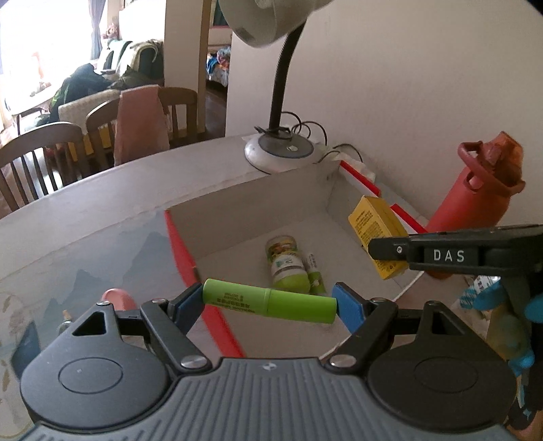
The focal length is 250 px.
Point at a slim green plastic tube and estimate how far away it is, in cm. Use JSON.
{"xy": [266, 302], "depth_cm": 12.4}
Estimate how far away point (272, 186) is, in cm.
34.4
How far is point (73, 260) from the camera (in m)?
0.31
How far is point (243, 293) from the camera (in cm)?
12.6
